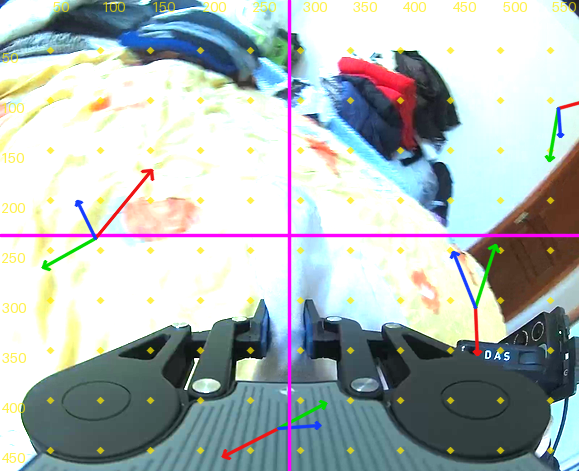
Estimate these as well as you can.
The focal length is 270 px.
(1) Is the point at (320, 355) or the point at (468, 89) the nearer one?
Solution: The point at (320, 355)
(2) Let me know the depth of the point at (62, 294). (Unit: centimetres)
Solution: About 12.6 centimeters
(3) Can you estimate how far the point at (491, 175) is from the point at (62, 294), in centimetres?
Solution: About 237.5 centimeters
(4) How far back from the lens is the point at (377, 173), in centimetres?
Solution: About 66.1 centimeters
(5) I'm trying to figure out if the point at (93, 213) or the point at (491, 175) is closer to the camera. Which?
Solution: The point at (93, 213)
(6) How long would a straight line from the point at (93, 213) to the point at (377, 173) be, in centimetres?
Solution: About 64.3 centimeters
